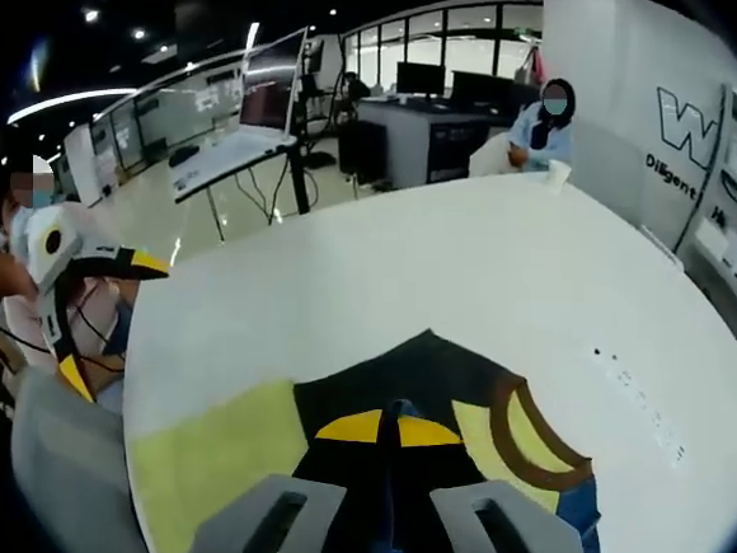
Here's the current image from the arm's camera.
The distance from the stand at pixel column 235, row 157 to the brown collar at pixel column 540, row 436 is 63.2 cm.
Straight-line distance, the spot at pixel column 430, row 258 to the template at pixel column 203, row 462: 37.9 cm.
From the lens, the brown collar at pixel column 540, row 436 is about 18.1 cm away.
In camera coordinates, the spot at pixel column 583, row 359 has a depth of 23.7 cm.
